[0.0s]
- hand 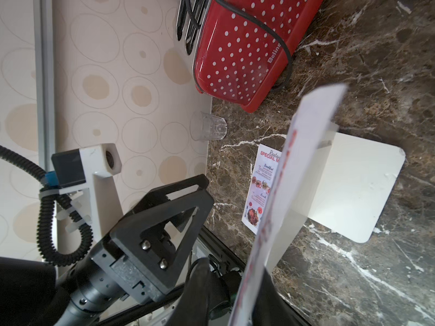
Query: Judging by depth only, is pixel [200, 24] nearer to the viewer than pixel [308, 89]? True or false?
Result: True.
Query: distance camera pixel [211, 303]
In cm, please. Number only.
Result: 41.6
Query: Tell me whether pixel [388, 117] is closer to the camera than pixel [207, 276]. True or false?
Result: False.
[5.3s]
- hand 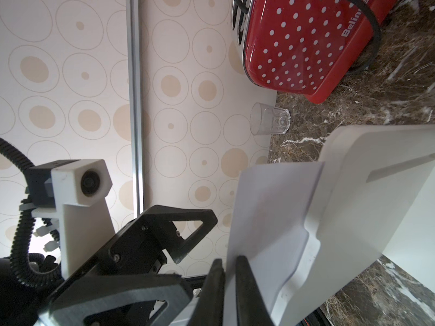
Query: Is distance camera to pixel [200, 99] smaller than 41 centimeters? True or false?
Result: False.
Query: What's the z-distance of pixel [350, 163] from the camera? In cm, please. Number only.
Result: 9.0
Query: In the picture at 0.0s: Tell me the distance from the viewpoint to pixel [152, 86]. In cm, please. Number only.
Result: 58.6
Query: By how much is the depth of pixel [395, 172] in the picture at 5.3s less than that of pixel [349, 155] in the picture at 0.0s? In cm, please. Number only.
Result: 14.4
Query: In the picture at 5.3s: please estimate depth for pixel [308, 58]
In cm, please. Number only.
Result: 28.1
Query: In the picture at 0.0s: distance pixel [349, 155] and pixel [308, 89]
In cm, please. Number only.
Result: 14.7
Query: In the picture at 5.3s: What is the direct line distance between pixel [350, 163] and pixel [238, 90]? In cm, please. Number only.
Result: 56.1
